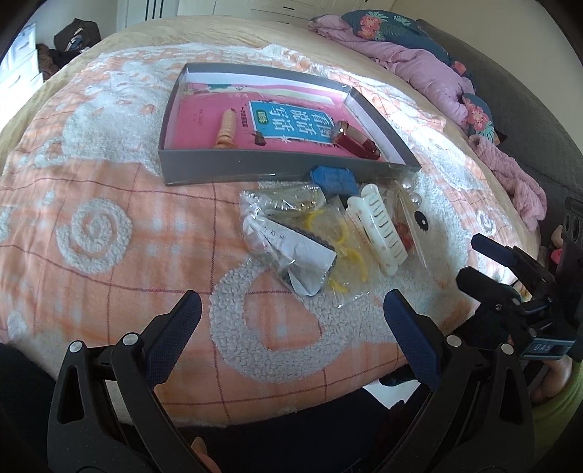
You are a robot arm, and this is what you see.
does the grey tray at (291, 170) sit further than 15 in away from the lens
nope

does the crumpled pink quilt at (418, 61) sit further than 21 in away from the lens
yep

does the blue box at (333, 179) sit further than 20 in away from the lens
nope

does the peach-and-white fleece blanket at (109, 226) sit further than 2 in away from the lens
yep

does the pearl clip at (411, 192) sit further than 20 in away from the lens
nope

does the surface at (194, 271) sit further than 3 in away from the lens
yep

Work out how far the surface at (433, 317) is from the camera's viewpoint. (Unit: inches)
7.3

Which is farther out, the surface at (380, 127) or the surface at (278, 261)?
surface at (380, 127)

